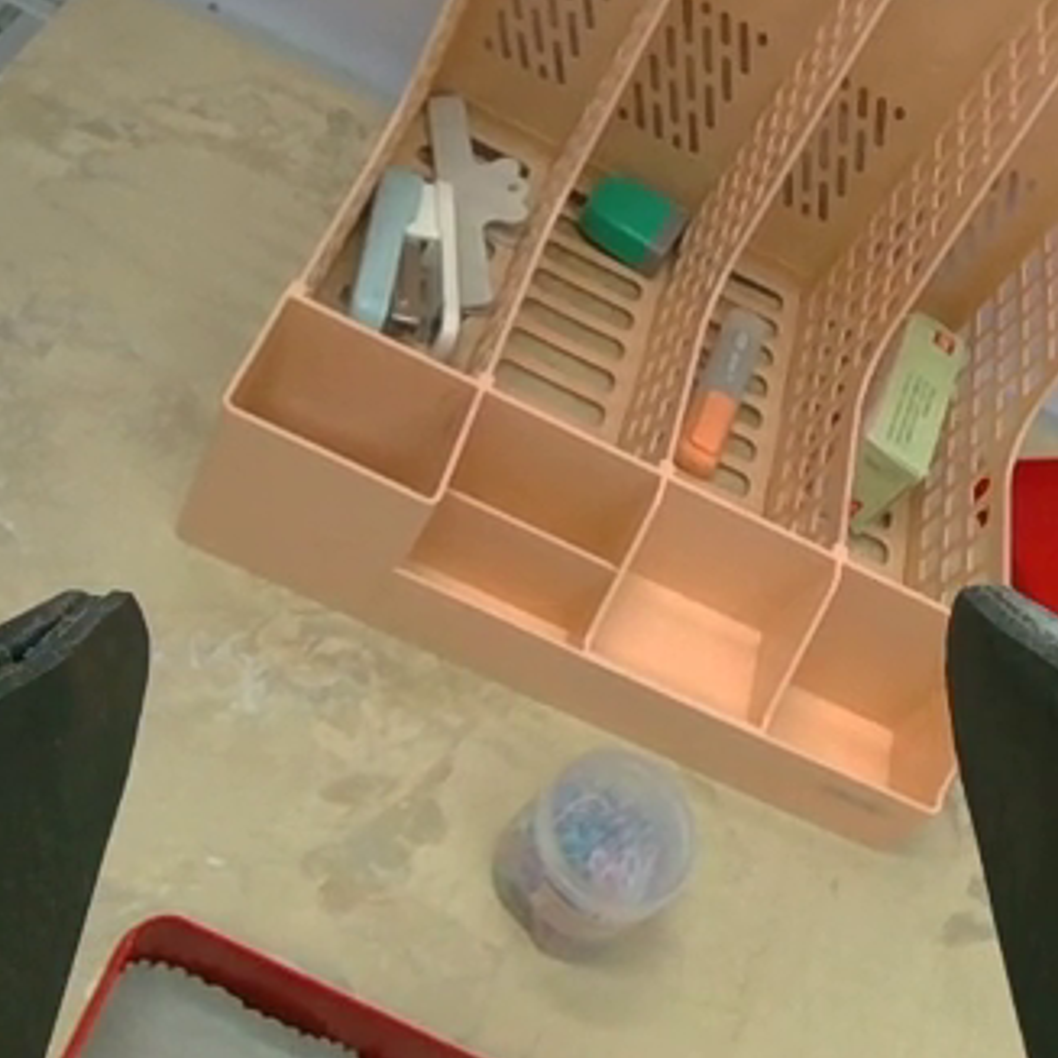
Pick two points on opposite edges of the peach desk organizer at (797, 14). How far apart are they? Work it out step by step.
Actual size ≈ 36.1 cm
Edges: (410, 87), (1054, 382)
Size in the image = √((1054 − 410)² + (382 − 87)²) = 708 px
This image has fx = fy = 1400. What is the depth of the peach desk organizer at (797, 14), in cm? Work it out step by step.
Distance from the camera = focal length × actual size ÷ size in the image = 1400 × 36.1 ÷ 708 = 71.4 cm
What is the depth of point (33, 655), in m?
0.12
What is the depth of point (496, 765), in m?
0.54
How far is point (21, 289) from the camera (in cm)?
58.6
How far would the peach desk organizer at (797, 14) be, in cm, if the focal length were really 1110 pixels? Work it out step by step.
Distance from the camera = focal length × actual size ÷ size in the image = 1110 × 36.1 ÷ 708 = 56.6 cm
